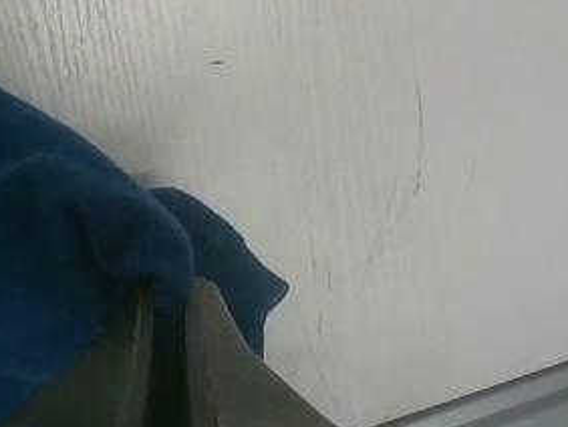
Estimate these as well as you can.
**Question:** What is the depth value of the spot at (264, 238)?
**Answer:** Looks like 33.4 cm.

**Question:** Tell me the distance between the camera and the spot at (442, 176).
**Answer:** It's roughly 36.3 cm from the lens.

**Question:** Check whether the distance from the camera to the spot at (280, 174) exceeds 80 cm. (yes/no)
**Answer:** no

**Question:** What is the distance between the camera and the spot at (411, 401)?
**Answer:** About 38.6 cm from the camera.

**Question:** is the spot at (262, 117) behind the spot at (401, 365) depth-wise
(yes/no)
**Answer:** no

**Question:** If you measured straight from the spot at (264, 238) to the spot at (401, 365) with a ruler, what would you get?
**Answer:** About 9.8 cm apart.

